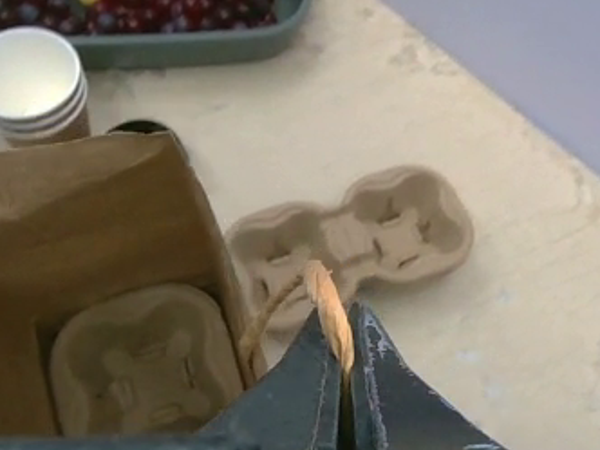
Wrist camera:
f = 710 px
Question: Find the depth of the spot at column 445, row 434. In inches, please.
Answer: 3.2 inches

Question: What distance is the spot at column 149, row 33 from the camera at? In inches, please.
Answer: 28.5 inches

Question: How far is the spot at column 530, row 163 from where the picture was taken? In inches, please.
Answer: 28.3 inches

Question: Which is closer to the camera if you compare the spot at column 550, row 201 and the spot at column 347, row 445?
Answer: The spot at column 347, row 445

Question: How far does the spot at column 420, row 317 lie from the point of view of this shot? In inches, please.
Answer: 25.0 inches

